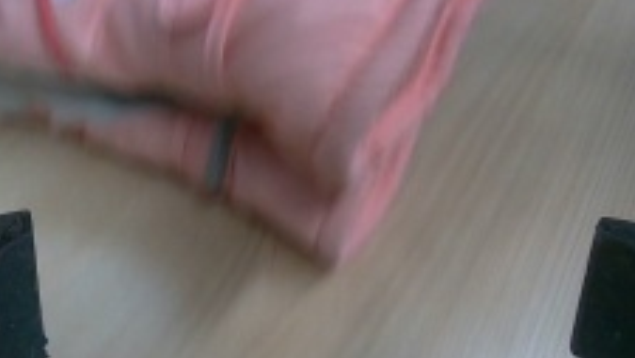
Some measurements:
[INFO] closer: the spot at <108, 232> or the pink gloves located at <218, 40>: The pink gloves located at <218, 40>.
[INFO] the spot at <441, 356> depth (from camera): 7.3 inches.
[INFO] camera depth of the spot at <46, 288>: 6.9 inches.
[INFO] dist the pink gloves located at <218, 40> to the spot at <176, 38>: 0.5 inches.
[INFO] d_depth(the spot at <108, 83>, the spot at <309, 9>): 1.2 inches.
